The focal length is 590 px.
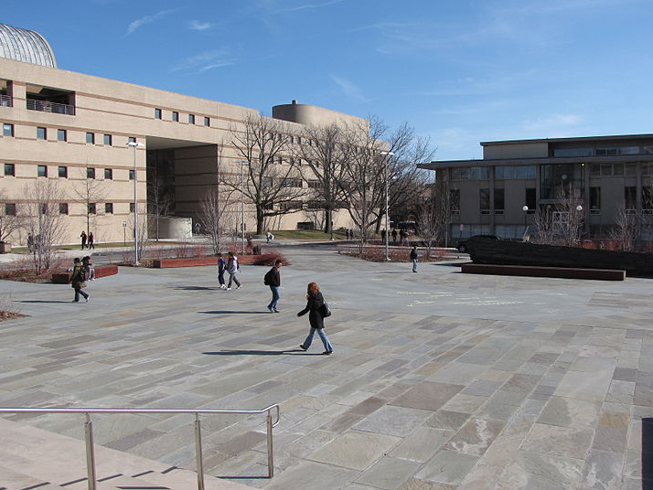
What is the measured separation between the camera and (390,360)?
11530 millimetres

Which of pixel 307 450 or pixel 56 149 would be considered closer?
pixel 307 450

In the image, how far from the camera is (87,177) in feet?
181

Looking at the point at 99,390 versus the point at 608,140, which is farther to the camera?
the point at 608,140

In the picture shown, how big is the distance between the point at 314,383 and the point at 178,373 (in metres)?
2.51

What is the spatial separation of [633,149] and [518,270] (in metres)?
36.0

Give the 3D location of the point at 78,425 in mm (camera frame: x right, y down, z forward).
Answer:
(-3383, 2460, 8000)

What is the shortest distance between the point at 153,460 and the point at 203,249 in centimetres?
3194

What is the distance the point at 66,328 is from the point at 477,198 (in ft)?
153

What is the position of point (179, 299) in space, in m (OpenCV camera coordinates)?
(-5.01, 1.85, 19.99)

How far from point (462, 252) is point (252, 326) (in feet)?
115

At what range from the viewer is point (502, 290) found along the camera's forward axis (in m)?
22.8

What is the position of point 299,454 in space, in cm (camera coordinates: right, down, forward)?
(-32, 251, 706)

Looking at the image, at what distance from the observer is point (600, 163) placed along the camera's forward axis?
51550mm

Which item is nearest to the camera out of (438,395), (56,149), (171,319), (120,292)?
(438,395)

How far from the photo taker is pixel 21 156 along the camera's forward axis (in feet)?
163

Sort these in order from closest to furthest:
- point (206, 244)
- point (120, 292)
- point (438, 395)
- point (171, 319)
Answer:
point (438, 395) < point (171, 319) < point (120, 292) < point (206, 244)

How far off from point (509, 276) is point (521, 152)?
33.1m

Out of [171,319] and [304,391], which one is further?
[171,319]

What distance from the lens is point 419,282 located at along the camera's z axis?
25.7 m

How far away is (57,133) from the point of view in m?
52.5

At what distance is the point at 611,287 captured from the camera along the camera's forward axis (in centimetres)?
2366

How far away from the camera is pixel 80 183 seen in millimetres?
54414
